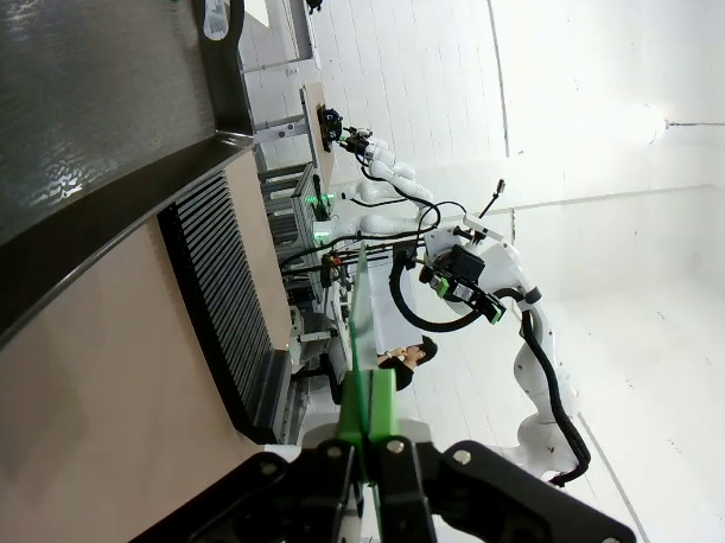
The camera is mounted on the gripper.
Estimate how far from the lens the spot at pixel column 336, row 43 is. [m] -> 3.55 metres
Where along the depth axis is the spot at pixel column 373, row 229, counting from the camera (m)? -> 2.37 metres
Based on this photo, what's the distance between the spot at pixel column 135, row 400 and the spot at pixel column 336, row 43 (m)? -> 3.92 metres
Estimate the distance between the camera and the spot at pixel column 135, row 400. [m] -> 0.30 metres
